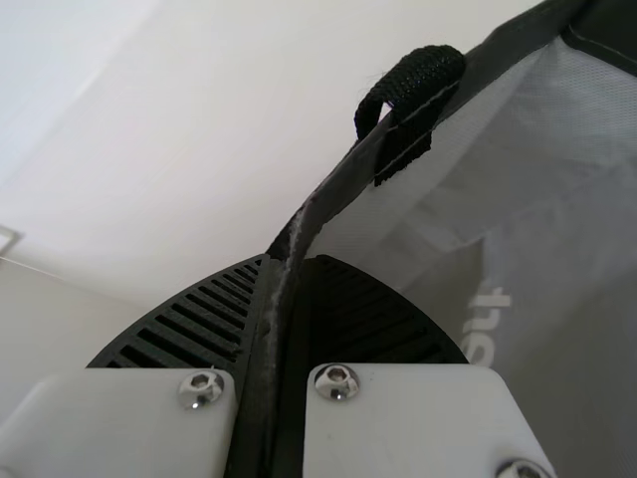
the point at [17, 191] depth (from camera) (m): 0.460
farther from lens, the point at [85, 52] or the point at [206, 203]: point at [206, 203]
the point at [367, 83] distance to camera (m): 0.375
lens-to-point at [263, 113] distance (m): 0.393
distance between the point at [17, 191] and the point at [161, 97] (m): 0.237
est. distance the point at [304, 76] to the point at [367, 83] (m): 0.062
